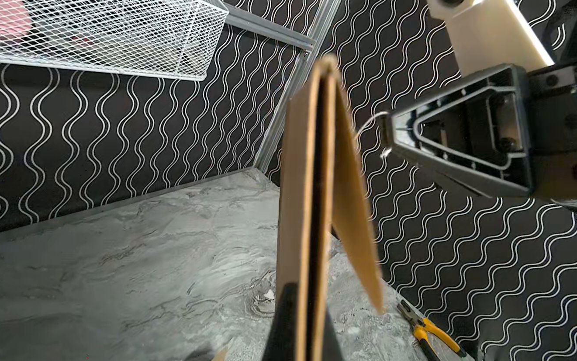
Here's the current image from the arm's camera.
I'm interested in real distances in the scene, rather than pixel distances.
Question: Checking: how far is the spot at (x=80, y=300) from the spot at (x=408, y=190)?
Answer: approx 0.681m

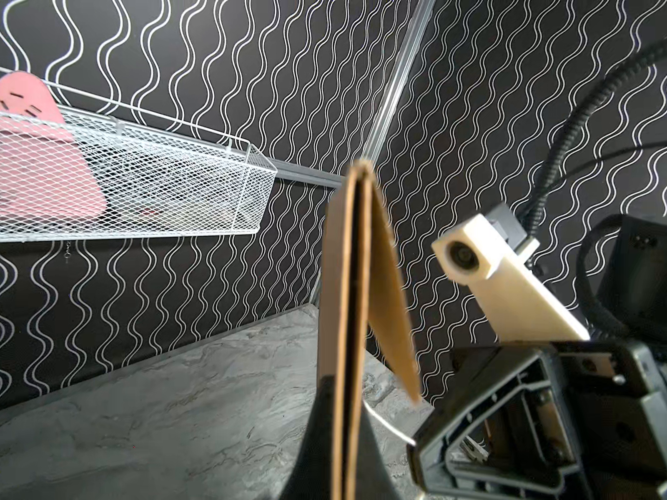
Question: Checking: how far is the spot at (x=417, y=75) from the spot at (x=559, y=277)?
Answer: approx 0.602m

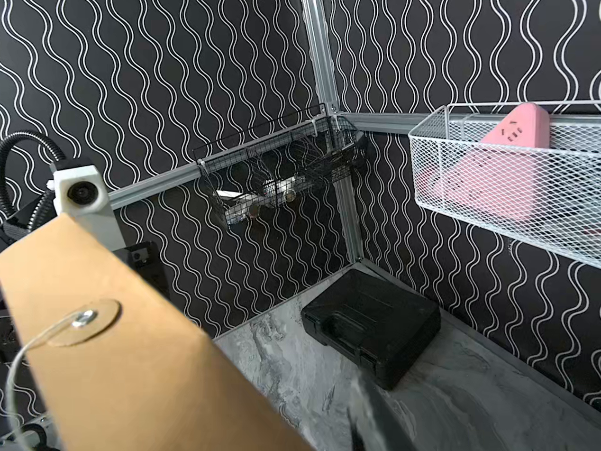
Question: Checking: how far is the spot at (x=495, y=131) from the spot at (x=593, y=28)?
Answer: approx 0.140m

